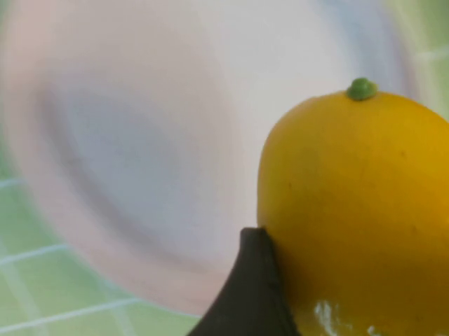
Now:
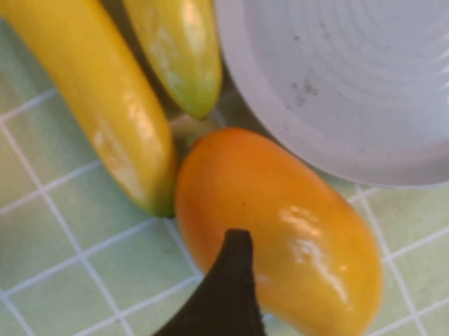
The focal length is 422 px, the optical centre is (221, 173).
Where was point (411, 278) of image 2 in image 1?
out of view
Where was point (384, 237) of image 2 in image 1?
out of view
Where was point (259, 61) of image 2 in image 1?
out of view
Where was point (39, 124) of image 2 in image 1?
out of view
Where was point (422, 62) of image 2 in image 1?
out of view
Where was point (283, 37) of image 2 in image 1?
out of view
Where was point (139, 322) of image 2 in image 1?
out of view
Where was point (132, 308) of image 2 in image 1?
out of view
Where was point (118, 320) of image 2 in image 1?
out of view
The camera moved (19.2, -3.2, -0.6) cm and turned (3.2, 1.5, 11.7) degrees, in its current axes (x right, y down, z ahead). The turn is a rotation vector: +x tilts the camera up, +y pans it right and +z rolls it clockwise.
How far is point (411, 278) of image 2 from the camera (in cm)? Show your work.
In image 1: out of view, so can't triangulate
Depth by eye ~ 23.0 cm
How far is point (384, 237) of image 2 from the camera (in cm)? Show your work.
In image 1: out of view, so can't triangulate
Depth by eye ~ 22.5 cm
